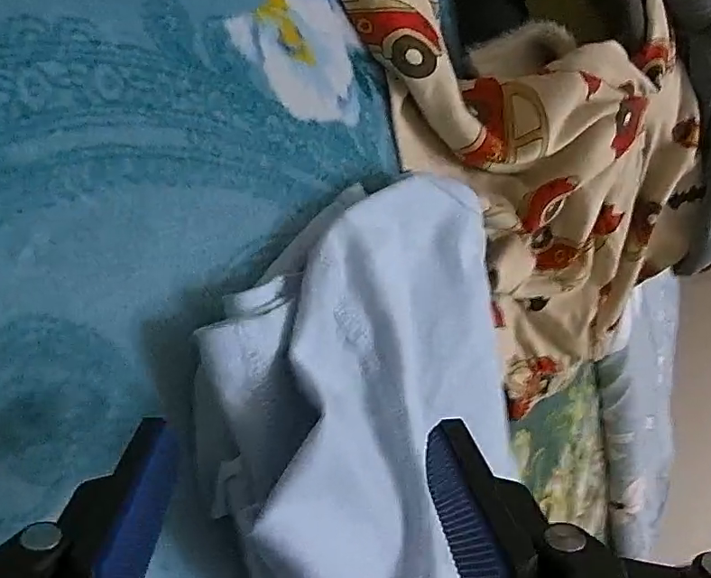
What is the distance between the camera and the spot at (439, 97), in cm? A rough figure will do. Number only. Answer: 26
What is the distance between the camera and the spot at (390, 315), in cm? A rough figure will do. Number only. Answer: 20
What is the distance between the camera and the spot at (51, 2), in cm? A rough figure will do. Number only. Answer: 13
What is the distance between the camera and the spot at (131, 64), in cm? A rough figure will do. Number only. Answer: 15
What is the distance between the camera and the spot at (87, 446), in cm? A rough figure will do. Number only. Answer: 14
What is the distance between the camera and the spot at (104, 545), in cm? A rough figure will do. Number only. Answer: 7
